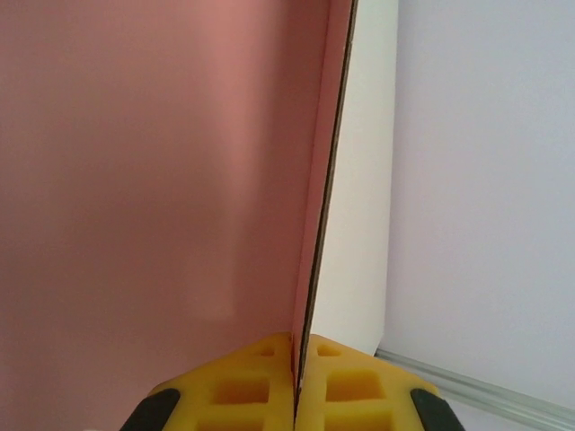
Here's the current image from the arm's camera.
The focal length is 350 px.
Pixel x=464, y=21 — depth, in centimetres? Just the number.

44.6

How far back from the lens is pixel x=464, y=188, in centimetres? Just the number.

51.8

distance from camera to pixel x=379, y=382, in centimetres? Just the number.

6.6

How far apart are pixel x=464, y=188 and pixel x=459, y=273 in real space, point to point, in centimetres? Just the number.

14.6

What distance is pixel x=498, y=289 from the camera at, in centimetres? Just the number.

54.5

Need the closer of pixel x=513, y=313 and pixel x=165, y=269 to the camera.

pixel x=165, y=269

